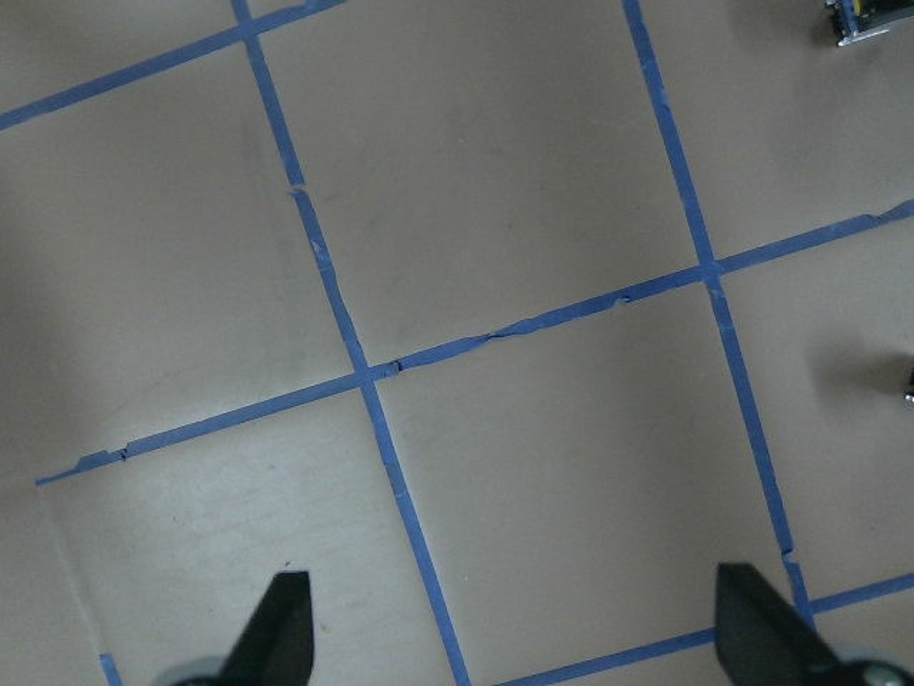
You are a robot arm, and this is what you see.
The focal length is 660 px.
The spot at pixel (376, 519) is 0.0 cm above the work surface.
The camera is 44.2 cm above the work surface.
